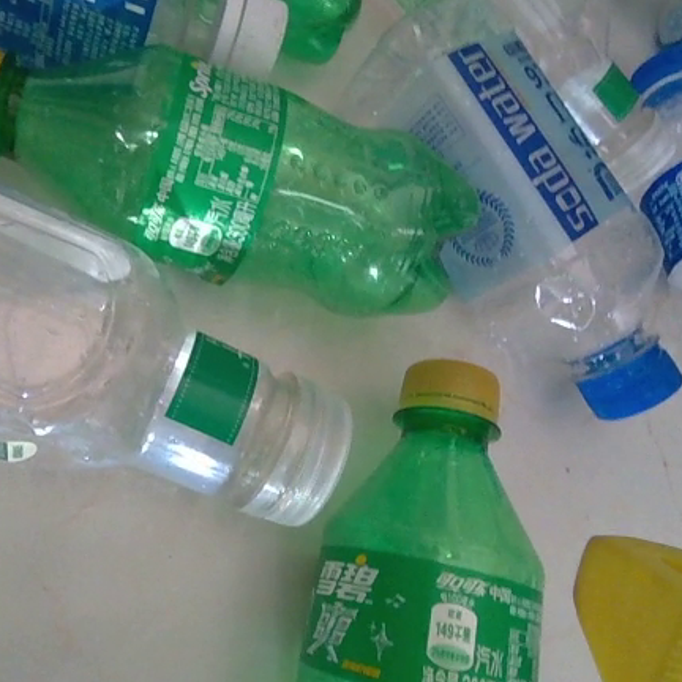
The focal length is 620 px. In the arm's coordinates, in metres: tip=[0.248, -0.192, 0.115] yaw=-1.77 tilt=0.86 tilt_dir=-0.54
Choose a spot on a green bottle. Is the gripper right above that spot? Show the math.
Green bottle: at (423, 624)
Spot straight below the gripper: (143, 568)
Gap right in the picture ~ 0.056 m
Gap up in the picture ~ -0.013 m
Picture right, in the arm's axes = (cos(yaw), sin(yaw)) = (cos(-1.77), sin(-1.77)) = (-0.198, -0.980)
Picture up, in the arm's axes = (-sin(yaw), cos(yaw)) = (0.980, -0.198)
Move = gap right * picture right + gap up * picture up = 0.056 * (-0.198, -0.980) + (-0.013) * (0.980, -0.198) = (-0.024, -0.052) m
Target = tip + move = (0.248, -0.192) + (-0.024, -0.052) = (0.224, -0.244) m
Distance to move = sqrt((-0.024)**2 + (-0.052)**2) = 0.057 m
Lined up (within 0.02 m)? 0.057 >= 0.02, so no
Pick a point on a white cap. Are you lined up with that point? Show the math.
White cap: at (256, 18)
Spot straight below the gripper: (143, 568)
Gap right in the picture ~ 0.019 m
Gap up in the picture ~ 0.165 m
Picture right, in the arm's axes = (cos(yaw), sin(yaw)) = (cos(-1.77), sin(-1.77)) = (-0.198, -0.980)
Picture up, in the arm's axes = (-sin(yaw), cos(yaw)) = (0.980, -0.198)
Move = gap right * picture right + gap up * picture up = 0.019 * (-0.198, -0.980) + 0.165 * (0.980, -0.198) = (0.158, -0.051) m
Target = tip + move = (0.248, -0.192) + (0.158, -0.051) = (0.406, -0.243) m
Distance to move = sqrt(0.158**2 + (-0.051)**2) = 0.166 m
Lined up (within 0.02 m)? 0.166 >= 0.02, so no
